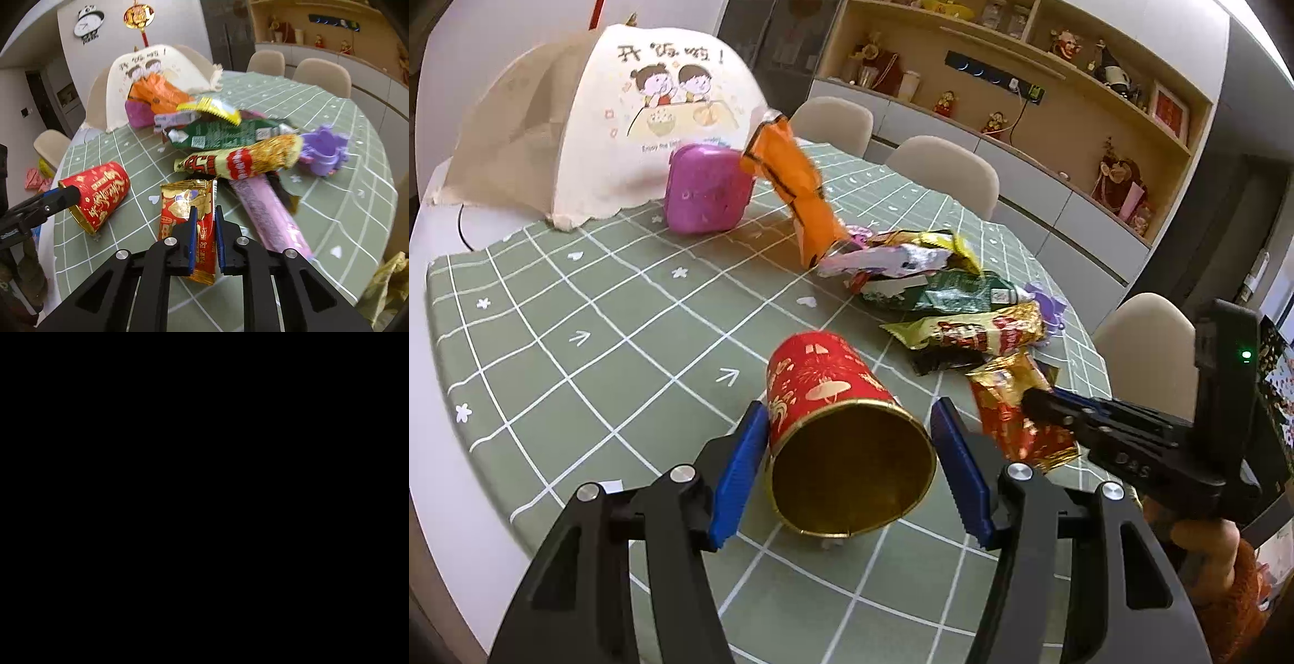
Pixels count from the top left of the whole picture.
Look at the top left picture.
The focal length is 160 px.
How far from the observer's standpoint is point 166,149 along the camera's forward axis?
26.7 cm

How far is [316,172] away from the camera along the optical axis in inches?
6.36

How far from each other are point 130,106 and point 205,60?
23.01 inches

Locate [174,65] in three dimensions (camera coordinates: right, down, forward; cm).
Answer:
(-10.1, -35.5, 43.4)

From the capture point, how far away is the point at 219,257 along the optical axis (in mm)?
74

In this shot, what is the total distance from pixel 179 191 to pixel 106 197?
9.2 centimetres

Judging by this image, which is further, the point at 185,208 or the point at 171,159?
the point at 171,159

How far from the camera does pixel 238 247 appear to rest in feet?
0.241

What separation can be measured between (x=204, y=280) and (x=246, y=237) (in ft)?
0.157

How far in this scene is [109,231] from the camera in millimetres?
165

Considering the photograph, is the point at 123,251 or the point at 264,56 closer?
the point at 123,251

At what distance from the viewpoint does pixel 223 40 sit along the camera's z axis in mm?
1400

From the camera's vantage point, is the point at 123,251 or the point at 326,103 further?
the point at 326,103

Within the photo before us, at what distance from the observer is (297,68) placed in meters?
0.699

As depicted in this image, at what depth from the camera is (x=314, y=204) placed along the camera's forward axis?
0.469 feet

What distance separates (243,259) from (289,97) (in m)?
0.450

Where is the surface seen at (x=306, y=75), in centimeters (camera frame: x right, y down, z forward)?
(60.4, -57.3, 66.5)
